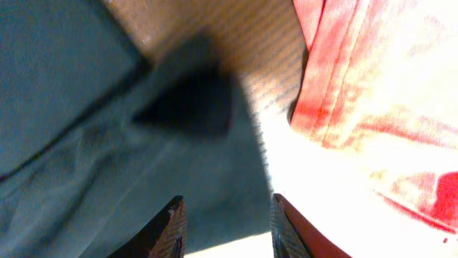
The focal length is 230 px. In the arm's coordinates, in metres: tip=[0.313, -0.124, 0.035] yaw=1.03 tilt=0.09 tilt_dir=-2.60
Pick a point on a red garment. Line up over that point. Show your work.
Red garment: pixel (376, 110)
Spot straight below the gripper: (233, 156)
Offset right in the image ≈ 0.070 m
Offset up in the image ≈ 0.034 m
Image right, in the arm's axes = (cos(yaw), sin(yaw)) = (cos(1.03), sin(1.03)) = (0.515, 0.857)
Image up, in the arm's axes = (-sin(yaw), cos(yaw)) = (-0.857, 0.515)
Move = offset right × image right + offset up × image up = 0.070 × (0.515, 0.857) + 0.034 × (-0.857, 0.515) = (0.007, 0.077) m
Goal = tip + move = (0.313, -0.124) + (0.007, 0.077) = (0.320, -0.047) m
Length of the move = √(0.007² + 0.077²) = 0.077 m
Lined up before the move (within 0.02 m)? 0.077 ≥ 0.02, so no
